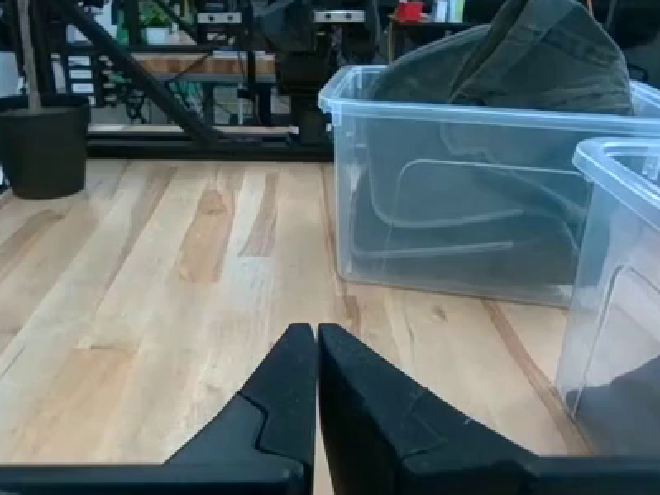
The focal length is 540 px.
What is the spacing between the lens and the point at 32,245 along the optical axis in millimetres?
473

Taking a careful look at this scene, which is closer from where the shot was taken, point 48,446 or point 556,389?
point 48,446

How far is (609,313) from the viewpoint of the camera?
0.953 ft

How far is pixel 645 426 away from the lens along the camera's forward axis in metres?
0.267

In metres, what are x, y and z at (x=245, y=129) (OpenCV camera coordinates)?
(-0.129, -0.177, 0.812)

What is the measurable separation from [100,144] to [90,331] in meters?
0.432

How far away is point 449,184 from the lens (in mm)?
397

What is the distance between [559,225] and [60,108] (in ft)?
1.788

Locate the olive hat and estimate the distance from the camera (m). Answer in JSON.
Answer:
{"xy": [516, 52], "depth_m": 0.463}

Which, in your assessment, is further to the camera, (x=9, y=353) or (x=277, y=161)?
(x=277, y=161)

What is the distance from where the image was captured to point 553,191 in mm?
392

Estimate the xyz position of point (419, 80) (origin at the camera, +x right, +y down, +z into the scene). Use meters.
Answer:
(0.078, -0.149, 0.495)

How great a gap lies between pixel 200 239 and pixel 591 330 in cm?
33.5

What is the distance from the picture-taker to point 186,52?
69.52 inches

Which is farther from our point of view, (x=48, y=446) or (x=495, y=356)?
(x=495, y=356)

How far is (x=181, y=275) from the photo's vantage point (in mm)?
440

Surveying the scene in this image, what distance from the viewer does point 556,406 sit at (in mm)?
330
